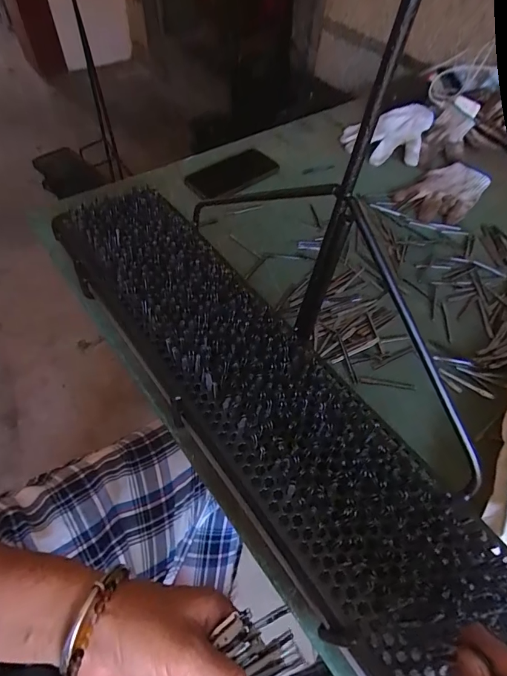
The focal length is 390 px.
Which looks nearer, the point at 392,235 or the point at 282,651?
the point at 282,651

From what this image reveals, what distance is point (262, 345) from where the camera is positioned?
38.0 centimetres

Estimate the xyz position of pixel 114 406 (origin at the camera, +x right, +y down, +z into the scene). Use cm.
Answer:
(-39.3, 19.3, 110.3)

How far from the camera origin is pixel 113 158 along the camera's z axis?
1.479 meters

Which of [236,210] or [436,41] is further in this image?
[436,41]

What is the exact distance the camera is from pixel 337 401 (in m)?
0.356

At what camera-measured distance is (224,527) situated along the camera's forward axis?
52.1 cm

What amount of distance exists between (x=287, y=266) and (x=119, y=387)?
2.419 feet

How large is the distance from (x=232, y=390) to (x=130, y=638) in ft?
0.614

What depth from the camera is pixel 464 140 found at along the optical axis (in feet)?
2.587

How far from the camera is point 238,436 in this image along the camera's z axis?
0.339m

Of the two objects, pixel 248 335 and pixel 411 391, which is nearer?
pixel 248 335

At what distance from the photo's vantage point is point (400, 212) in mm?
664

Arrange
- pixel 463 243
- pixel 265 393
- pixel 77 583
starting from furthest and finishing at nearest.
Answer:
pixel 463 243 → pixel 265 393 → pixel 77 583

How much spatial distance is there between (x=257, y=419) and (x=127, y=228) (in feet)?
0.950

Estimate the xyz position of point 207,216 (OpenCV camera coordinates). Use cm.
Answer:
(-7.2, -19.1, 61.4)

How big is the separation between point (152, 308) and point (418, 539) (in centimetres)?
31.1

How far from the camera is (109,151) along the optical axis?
56.24 inches

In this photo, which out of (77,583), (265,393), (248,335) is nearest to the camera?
(77,583)

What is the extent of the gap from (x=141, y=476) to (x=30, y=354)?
0.956m

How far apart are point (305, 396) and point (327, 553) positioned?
0.123 metres

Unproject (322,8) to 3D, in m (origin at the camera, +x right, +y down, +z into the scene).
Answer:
(0.206, -0.989, 1.171)

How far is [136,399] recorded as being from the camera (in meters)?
1.109
